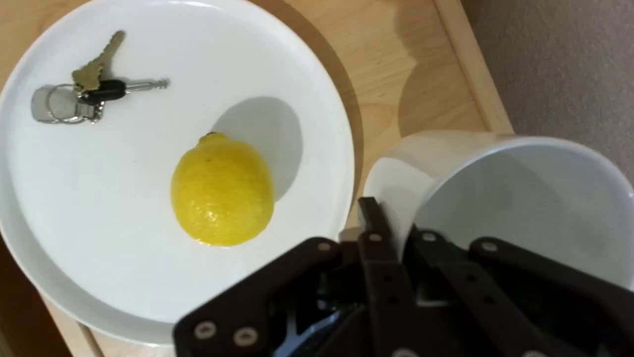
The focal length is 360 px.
How much further from the lens than the spot at pixel (400, 195) is the spot at pixel (176, 301)? Use metres.
Answer:
I'd say 0.142 m.
Does the spot at pixel (348, 171) lie farther from the camera than the glossy yellow lemon @ (223, 191)?
Answer:
Yes
Relative to the camera, is the spot at pixel (213, 140) nearer than the spot at pixel (234, 275)?
Answer:
Yes
Where along the depth axis is the spot at pixel (121, 144), counting from the camera? Use metres.
Answer:
Depth: 0.274 m.
What's the range from the camera to the spot at pixel (608, 33)? Use metres.
Answer:
About 0.285 m from the camera.
Work out how far the spot at pixel (234, 275) is from the glossy yellow lemon @ (223, 191). Use metres.
Answer:
It's about 0.100 m.
Between the spot at pixel (176, 301) and the spot at pixel (213, 140), what's the distance? Use metres.
Answer:
Straight line: 0.141 m.
